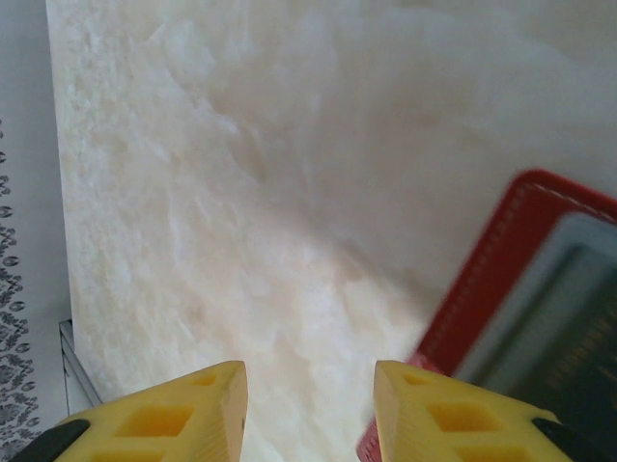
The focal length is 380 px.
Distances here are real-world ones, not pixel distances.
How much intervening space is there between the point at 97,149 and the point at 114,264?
0.089 metres

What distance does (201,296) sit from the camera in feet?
0.657

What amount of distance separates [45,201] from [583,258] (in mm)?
499

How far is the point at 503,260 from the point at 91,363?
0.432 meters

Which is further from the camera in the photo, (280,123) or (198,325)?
(198,325)

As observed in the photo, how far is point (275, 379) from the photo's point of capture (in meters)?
0.163

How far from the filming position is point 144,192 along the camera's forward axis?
0.770 ft

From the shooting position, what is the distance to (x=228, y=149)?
16.4cm

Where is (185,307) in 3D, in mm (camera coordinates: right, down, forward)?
(-70, 43, 215)

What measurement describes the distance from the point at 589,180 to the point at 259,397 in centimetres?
15.4

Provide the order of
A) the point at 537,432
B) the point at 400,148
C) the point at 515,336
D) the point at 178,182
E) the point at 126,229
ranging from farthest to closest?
the point at 126,229
the point at 178,182
the point at 400,148
the point at 515,336
the point at 537,432

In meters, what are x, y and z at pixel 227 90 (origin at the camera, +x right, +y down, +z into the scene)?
(-0.034, -0.059, 0.159)

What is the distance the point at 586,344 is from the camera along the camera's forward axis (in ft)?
0.235

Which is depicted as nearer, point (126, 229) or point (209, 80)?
point (209, 80)

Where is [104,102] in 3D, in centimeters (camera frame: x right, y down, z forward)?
(-14.2, -8.9, 26.2)

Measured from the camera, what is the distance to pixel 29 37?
1.228 feet

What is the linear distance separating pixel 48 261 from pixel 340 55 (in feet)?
1.540

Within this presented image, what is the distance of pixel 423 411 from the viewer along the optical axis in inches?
2.62

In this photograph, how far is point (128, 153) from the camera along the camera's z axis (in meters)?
0.244

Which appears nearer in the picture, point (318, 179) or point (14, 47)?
point (318, 179)

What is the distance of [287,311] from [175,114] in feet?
0.383

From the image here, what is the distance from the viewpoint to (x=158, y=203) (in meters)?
0.222

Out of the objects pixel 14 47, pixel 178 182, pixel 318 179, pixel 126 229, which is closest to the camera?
pixel 318 179
